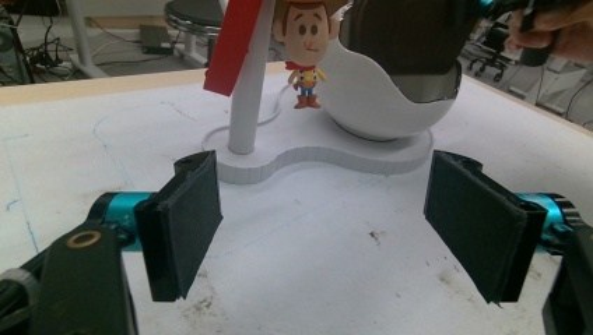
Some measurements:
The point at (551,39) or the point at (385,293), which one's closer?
the point at (385,293)
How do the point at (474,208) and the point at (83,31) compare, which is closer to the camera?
the point at (474,208)
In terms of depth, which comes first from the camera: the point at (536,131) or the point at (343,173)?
the point at (343,173)
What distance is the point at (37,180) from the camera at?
189mm
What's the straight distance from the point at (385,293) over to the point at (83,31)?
1806mm
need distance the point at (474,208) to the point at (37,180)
236mm
